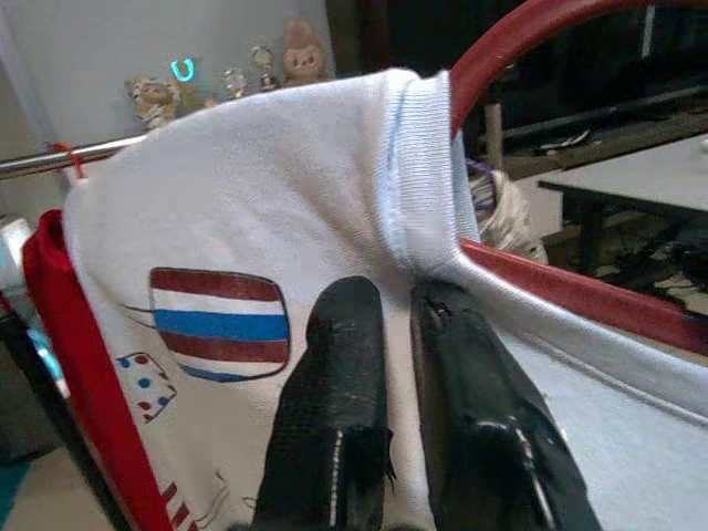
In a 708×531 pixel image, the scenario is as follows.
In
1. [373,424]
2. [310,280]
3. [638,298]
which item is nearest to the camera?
[373,424]

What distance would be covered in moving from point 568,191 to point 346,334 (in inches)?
32.82

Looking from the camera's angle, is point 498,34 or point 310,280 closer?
point 498,34

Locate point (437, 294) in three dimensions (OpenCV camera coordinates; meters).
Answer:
(0.015, 0.006, 0.087)

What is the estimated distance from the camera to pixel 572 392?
8.9 centimetres

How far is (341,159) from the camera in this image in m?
0.10

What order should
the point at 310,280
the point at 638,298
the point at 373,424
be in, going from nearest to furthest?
the point at 373,424, the point at 638,298, the point at 310,280

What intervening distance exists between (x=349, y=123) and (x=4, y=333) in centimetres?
59.9

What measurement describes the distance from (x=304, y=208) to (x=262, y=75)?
1.28m

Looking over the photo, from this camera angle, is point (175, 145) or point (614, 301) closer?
point (614, 301)

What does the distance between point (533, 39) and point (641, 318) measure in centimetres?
5.5

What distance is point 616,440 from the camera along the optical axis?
8.8 centimetres

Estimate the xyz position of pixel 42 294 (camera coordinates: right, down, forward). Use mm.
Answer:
(-421, 39, 591)

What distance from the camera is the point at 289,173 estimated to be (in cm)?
10.6

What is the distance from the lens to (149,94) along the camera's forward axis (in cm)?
118.0

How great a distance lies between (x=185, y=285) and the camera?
0.14 meters

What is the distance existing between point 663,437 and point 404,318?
0.178 feet

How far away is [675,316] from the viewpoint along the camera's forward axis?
3.19 inches

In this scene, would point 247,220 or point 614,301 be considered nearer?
point 614,301

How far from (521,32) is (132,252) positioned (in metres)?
0.13

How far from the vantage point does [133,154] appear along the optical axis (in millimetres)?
134

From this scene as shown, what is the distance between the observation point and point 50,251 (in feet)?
1.77

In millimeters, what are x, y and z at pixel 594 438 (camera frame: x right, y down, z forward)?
(47, 34, 89)
